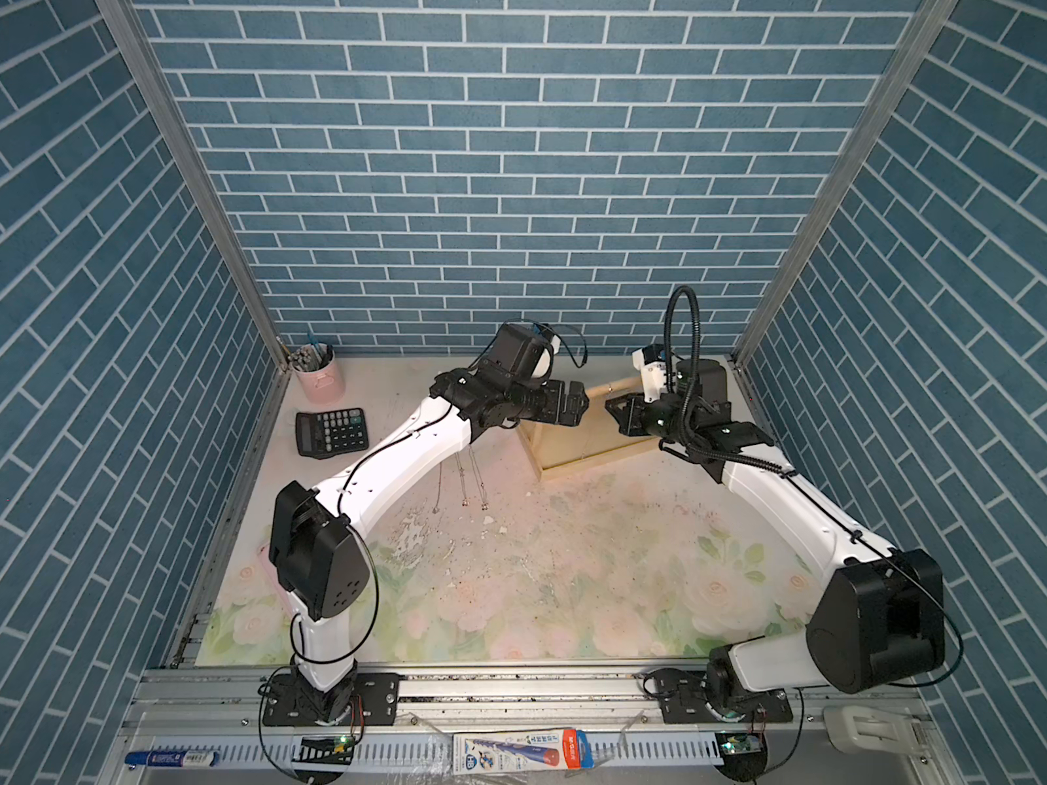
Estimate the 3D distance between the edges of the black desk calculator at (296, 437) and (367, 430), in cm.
15.0
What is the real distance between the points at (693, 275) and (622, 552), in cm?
62.8
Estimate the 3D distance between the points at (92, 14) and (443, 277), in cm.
66.6
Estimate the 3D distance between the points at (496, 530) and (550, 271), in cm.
56.8
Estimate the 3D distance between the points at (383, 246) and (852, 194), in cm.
91.5
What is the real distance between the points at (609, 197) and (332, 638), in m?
0.884
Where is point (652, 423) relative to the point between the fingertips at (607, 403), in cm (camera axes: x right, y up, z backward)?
4.2, -2.9, 11.5
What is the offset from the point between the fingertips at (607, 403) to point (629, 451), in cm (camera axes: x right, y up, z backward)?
8.5, -10.1, -16.7
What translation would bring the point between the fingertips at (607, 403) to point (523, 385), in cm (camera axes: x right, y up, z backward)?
-16.0, 2.7, 17.9
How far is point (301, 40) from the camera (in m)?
0.747
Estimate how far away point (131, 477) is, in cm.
74.7
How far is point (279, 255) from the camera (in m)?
1.041
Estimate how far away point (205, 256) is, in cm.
95.3
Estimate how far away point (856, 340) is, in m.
0.880
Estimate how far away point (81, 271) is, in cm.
65.7
